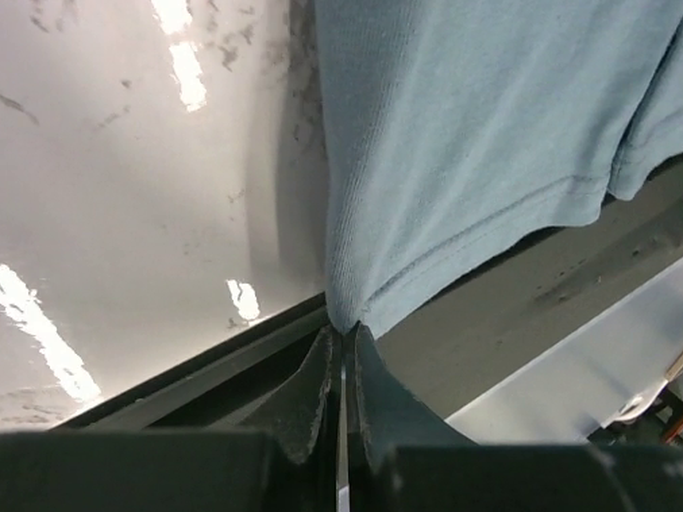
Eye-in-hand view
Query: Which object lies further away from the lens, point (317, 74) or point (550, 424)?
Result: point (550, 424)
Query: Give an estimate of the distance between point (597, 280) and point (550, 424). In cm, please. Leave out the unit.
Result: 24.7
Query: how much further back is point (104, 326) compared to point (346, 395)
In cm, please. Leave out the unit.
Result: 2.5
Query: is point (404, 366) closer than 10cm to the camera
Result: No
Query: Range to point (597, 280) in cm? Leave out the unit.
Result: 29.0
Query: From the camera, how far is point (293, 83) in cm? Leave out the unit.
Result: 10.8
